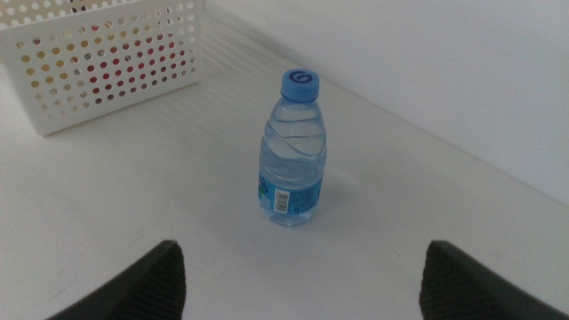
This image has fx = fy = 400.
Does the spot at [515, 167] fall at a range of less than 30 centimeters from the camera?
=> nope
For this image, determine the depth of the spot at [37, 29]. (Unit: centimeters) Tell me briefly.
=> The estimated depth of the spot at [37, 29] from the camera is 39.8 centimeters.
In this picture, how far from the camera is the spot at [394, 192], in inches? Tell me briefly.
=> Relative to the camera, the spot at [394, 192] sits at a depth of 18.5 inches.
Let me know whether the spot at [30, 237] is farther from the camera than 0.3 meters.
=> yep
